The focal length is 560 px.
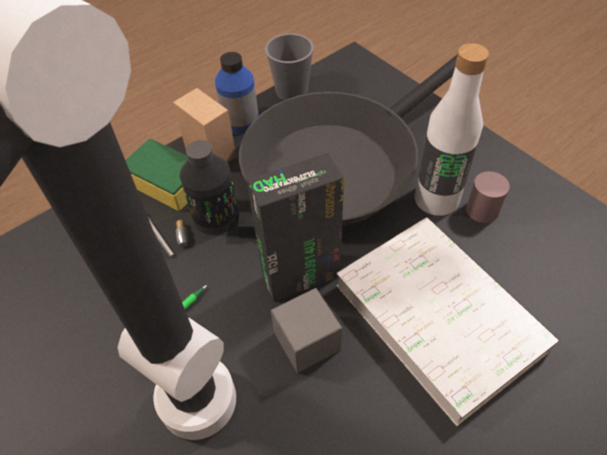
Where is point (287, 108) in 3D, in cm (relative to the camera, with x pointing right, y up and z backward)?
(-2.3, 17.5, -81.7)

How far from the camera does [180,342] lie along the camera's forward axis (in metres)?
0.44

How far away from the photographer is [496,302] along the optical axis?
62.3 cm

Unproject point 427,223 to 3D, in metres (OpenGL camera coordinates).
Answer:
(0.154, 0.005, -0.692)

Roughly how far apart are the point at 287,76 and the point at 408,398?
49.2 cm

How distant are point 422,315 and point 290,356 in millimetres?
151

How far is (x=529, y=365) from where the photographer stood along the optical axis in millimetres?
607

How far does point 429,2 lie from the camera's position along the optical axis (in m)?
2.19

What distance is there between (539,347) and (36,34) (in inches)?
21.77

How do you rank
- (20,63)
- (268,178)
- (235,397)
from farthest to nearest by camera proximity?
(235,397) > (268,178) > (20,63)

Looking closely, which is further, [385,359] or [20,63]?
[385,359]

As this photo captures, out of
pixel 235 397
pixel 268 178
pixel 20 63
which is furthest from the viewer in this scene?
pixel 235 397

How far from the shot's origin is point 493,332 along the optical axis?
60.1 cm

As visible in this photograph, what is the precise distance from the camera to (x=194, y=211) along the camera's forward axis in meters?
0.70

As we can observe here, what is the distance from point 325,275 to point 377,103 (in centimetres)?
28.4

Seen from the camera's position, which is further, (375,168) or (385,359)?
(375,168)

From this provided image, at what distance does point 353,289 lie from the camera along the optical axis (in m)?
0.64

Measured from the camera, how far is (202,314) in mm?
658

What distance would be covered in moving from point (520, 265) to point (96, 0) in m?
2.16

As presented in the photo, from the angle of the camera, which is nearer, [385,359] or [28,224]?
[385,359]

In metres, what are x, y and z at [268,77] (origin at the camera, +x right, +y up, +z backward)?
(-0.123, 0.521, -1.941)

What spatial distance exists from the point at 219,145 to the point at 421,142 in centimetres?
29.2

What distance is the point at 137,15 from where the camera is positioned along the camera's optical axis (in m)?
2.19
